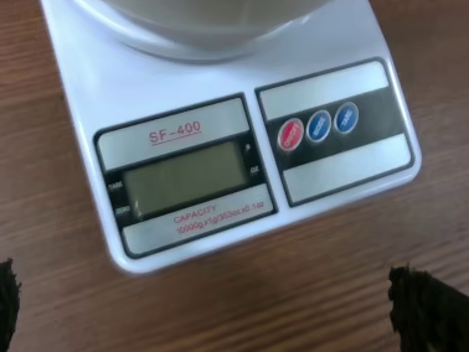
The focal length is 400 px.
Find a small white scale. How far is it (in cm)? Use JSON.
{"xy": [233, 145], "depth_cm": 17.6}
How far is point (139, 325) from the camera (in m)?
0.17
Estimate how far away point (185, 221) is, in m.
0.17
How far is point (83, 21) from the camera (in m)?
0.17
